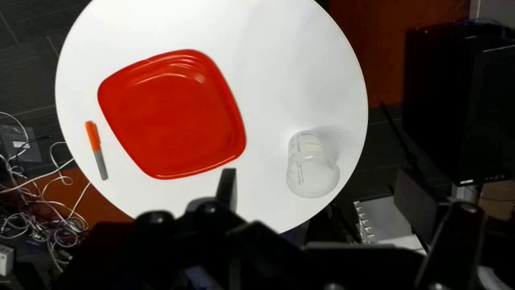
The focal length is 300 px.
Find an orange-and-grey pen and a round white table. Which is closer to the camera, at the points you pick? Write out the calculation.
Orange-and-grey pen: pixel (97, 149), depth ≈ 62.0 cm
Round white table: pixel (281, 72), depth ≈ 54.4 cm
Depths: 54.4 < 62.0
Closer to the camera: round white table
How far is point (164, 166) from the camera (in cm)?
63.1
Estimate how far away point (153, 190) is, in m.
0.68
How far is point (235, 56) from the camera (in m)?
0.53
